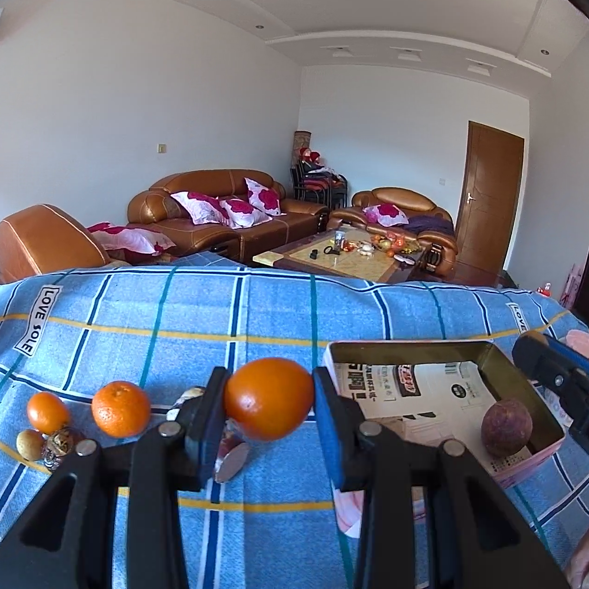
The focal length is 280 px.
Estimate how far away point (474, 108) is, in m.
2.436
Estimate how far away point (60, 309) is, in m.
0.257
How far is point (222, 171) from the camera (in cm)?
268.9
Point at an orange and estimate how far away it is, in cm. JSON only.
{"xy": [269, 395], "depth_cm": 9.8}
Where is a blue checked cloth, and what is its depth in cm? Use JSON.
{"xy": [156, 328], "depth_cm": 26.3}
